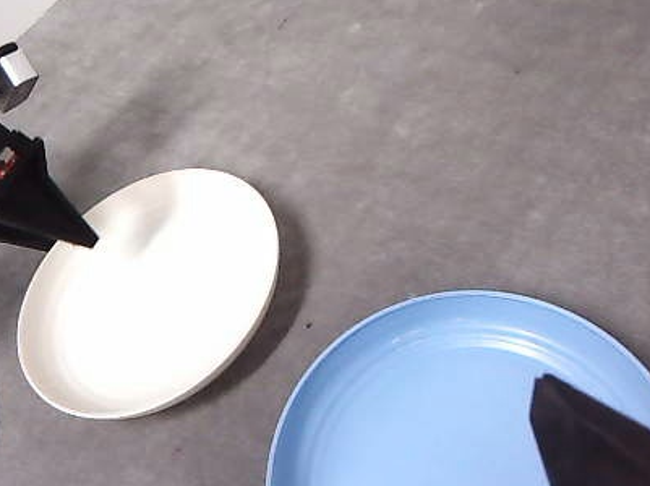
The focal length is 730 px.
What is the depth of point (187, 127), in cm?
63.0
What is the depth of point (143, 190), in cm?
57.0
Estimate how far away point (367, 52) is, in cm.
59.9
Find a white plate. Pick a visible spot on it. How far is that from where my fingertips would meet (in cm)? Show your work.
Where the fingertips would meet: pixel (268, 399), depth ≈ 12.3 cm
White plate: pixel (132, 319), depth ≈ 51.0 cm
Forward = object depth − fingertip depth = 51.0 − 12.3 = 38.7 cm
Right of the fingertips ≈ -9.2 cm
Down from the fingertips ≈ 3.7 cm
Distance = √(forward² + right² + down²) = √(38.7² + (-9.2)² + 3.7²) = 40.0 cm
